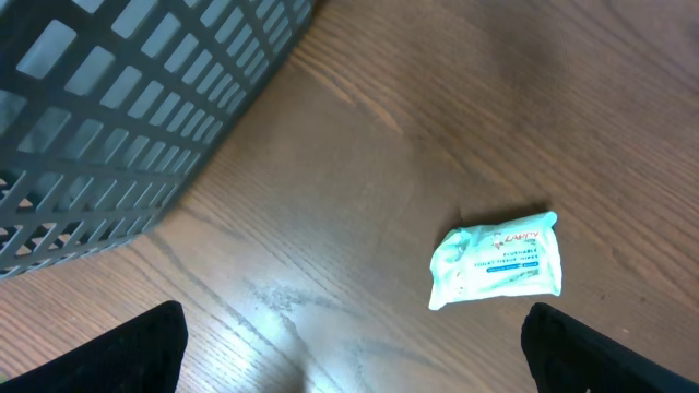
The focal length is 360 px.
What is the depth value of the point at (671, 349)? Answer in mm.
348 mm
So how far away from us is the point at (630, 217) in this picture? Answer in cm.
35.6 cm
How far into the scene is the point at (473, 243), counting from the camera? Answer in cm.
34.4 cm
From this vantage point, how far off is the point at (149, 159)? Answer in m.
0.263 m
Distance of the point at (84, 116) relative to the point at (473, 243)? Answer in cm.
31.6 cm
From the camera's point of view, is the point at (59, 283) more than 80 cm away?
No
